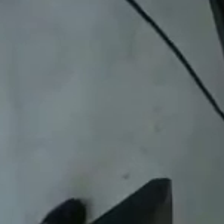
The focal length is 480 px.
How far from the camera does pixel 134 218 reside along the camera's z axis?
83 mm

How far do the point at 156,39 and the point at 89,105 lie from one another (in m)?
0.274

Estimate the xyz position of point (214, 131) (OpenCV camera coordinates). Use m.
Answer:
(0.261, 0.049, 1.204)

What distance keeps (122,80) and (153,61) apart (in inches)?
4.26

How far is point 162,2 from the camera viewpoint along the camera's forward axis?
4.501ft

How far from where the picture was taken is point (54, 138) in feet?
4.871

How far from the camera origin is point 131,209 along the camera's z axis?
8.7 centimetres

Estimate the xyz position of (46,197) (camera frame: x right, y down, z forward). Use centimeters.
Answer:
(-17.8, 24.8, 145.2)

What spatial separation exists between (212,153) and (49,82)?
0.590m

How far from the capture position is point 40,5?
163.4cm

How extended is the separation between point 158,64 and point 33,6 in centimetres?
52.8

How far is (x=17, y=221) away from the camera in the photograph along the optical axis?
1495 millimetres

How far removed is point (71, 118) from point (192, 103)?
1.258 ft

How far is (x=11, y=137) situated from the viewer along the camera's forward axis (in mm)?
1579

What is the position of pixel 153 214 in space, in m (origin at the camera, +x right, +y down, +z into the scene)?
(0.007, 0.018, 0.085)

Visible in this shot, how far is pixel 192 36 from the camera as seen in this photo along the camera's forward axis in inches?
51.03

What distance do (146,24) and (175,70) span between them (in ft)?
0.577

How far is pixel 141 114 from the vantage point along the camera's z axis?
1336mm
